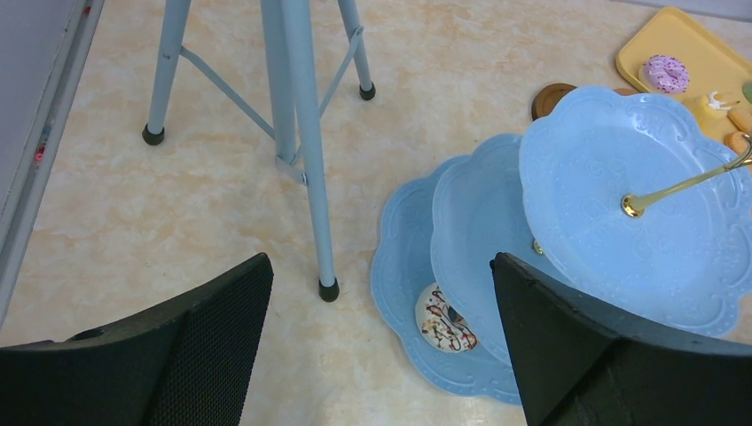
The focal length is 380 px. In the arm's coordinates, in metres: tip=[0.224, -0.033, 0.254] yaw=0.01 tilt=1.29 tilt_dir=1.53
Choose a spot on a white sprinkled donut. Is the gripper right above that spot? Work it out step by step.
White sprinkled donut: pixel (446, 320)
Where the gripper would land: (336, 334)
Offset right in the picture ≈ 0.099 m
Offset up in the picture ≈ 0.011 m
Picture right, in the arm's axes = (cos(yaw), sin(yaw)) = (cos(0.01), sin(0.01)) = (1.000, 0.010)
Picture up, in the arm's axes = (-sin(yaw), cos(yaw)) = (-0.010, 1.000)
Move = offset right × picture right + offset up × picture up = 0.099 × (1.000, 0.010) + 0.011 × (-0.010, 1.000) = (0.099, 0.012) m
New position = tip + move = (0.224, -0.033) + (0.099, 0.012) = (0.323, -0.021) m
Distance to move = √(0.099² + 0.012²) = 0.100 m
Lined up (within 0.02 m)? 0.100 ≥ 0.02, so no
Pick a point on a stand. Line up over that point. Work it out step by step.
Stand: pixel (567, 204)
Where the gripper would land: (336, 334)
Offset right in the picture ≈ 0.116 m
Offset up in the picture ≈ 0.052 m
Picture right, in the arm's axes = (cos(yaw), sin(yaw)) = (cos(0.01), sin(0.01)) = (1.000, 0.010)
Picture up, in the arm's axes = (-sin(yaw), cos(yaw)) = (-0.010, 1.000)
Move = offset right × picture right + offset up × picture up = 0.116 × (1.000, 0.010) + 0.052 × (-0.010, 1.000) = (0.115, 0.053) m
New position = tip + move = (0.224, -0.033) + (0.115, 0.053) = (0.339, 0.020) m
Distance to move = √(0.115² + 0.053²) = 0.127 m
Lined up before moving (within 0.02 m)? 0.127 ≥ 0.02, so no
